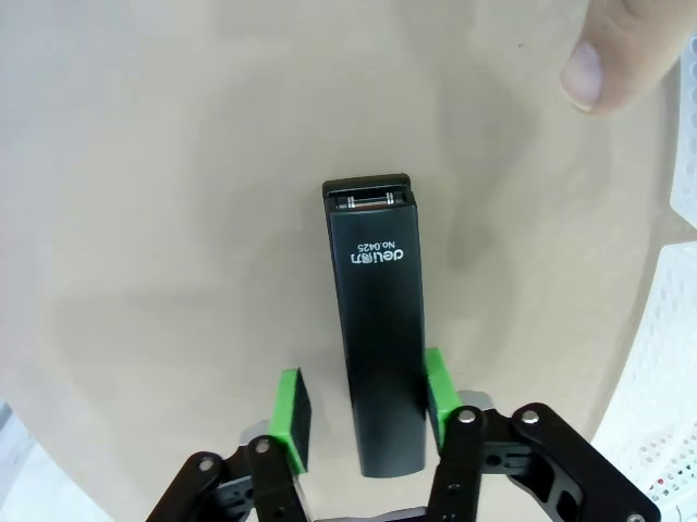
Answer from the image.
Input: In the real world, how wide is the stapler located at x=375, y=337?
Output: 27 millimeters
